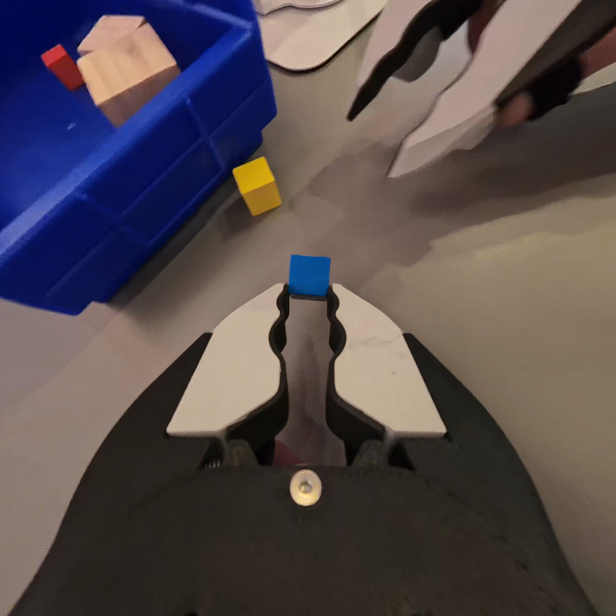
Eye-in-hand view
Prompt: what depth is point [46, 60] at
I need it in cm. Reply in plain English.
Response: It's roughly 22.0 cm from the lens.

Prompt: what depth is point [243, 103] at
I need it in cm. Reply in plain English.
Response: It's roughly 17.1 cm from the lens.

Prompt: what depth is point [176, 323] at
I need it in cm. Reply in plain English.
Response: It's roughly 18.3 cm from the lens.

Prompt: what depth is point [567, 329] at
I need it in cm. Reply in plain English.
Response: It's roughly 14.9 cm from the lens.

